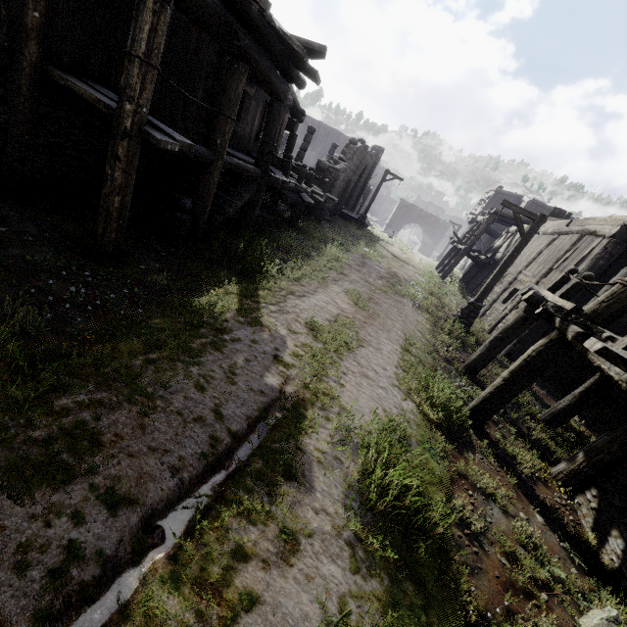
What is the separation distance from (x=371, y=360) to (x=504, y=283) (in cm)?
1356

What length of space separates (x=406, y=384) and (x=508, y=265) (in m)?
7.97

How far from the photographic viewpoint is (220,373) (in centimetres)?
429

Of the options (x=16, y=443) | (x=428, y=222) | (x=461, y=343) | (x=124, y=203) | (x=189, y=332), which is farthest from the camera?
(x=428, y=222)

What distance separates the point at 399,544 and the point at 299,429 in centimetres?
161

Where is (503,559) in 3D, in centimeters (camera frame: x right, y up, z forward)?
(244, -318, 404)

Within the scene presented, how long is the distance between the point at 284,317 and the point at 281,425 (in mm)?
2732

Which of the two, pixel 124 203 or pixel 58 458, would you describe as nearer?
pixel 58 458

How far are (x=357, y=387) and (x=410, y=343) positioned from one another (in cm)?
339

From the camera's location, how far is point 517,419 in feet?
25.8

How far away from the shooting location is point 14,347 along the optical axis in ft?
10.7

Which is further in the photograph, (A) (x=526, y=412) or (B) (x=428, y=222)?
(B) (x=428, y=222)

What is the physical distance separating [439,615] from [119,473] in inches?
129

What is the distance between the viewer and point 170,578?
2.32 meters

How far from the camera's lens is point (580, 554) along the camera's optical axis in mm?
4758

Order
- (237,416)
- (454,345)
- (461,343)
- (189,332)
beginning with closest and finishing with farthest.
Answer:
(237,416) < (189,332) < (454,345) < (461,343)

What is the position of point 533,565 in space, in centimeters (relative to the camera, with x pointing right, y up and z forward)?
(285, -327, 406)

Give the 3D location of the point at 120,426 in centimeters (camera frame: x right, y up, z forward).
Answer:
(-189, -111, 307)

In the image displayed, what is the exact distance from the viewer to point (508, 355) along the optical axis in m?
11.6

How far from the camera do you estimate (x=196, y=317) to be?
4754 millimetres

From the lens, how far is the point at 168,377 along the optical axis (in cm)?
382

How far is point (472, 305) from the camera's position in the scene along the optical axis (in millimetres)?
12023

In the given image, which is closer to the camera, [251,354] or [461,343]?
[251,354]
